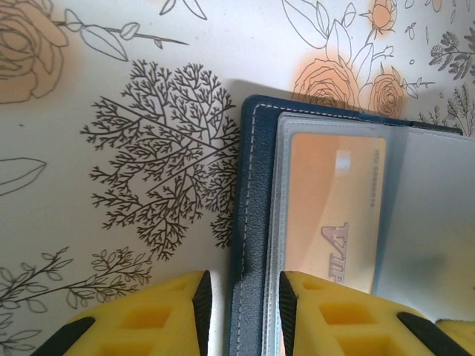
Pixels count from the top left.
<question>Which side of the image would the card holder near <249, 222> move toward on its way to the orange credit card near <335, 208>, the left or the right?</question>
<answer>right</answer>
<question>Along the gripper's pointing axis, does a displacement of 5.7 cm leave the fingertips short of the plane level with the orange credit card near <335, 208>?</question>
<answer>No</answer>
